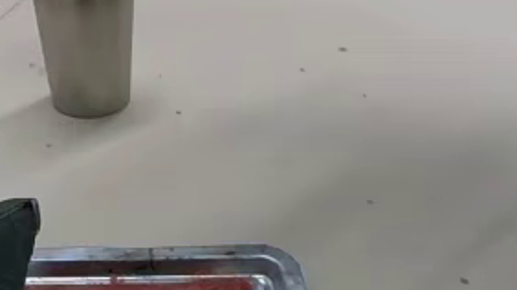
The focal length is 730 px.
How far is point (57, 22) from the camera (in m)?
0.392
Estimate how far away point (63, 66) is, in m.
0.405
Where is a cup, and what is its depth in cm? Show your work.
Position in the image: (85, 8)
Edge pixels: (39, 31), (131, 31)
Apparent size = 131 - 39 = 92 px
Actual size ≈ 5.0 cm
Distance = focal length · actual size / apparent size = 730 · 5.0 / 92 = 39.7 cm
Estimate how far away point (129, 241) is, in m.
0.327
